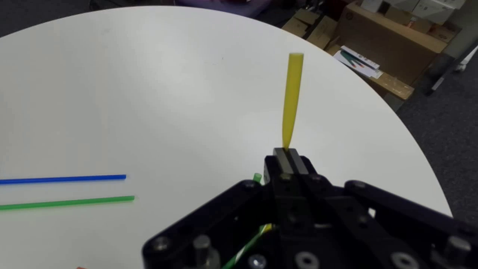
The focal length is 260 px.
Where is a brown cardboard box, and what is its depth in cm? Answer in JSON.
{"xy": [400, 48], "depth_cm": 153.5}
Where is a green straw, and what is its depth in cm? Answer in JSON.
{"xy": [117, 199], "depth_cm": 46.0}
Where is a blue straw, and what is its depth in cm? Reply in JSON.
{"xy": [110, 176], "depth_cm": 48.3}
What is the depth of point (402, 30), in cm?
152.7
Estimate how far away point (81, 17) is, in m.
0.763
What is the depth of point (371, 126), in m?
0.616
